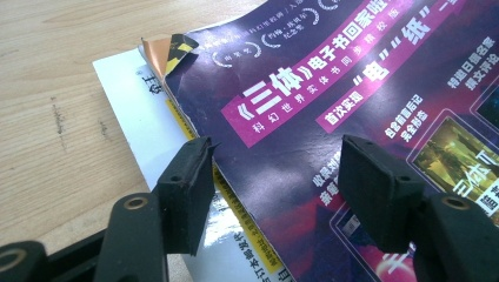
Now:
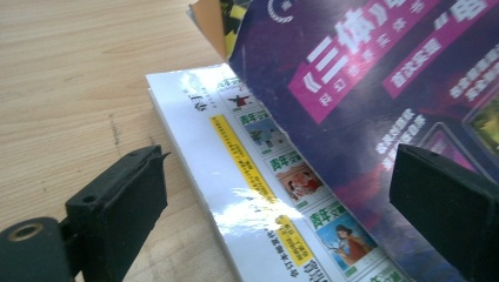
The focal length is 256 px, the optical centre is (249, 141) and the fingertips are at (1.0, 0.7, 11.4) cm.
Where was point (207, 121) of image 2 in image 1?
[163, 104]
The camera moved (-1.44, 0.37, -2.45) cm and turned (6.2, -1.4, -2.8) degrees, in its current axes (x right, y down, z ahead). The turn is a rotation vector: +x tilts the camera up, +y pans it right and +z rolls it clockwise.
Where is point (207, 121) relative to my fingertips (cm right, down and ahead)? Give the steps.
In image 1: (163, 104)
Lens distortion: small
With the camera's turn undone = (163, 104) rotated by (-6.2, 1.4, 2.8) degrees = (172, 128)
Disparity in x = 172 - 207 = -35 px
Pixels from centre = 172 - 249 = -77 px
Depth = (focal length * move right - pixels from centre * move ahead) / disparity = (256 * (-1.44) - (-77) * (-2.45)) / (-35) = (-368.64 - 188.65) / (-35) = -557.29 / (-35) = 15.9 cm
Right of the camera = (x - centre x) * depth / focal length = (207 - 249) * 15.9 / 256 = -2.6 cm
Down from the camera = (y - centre y) * depth / focal length = (121 - 141) * 15.9 / 256 = -1.2 cm
Offset = (right, down, depth) - fingertips = (-2.6, -1.2, 15.9) - (1.0, 0.7, 11.4) = (-3.6, -1.9, 4.5) cm
Would the fingertips close on that exact spot? no
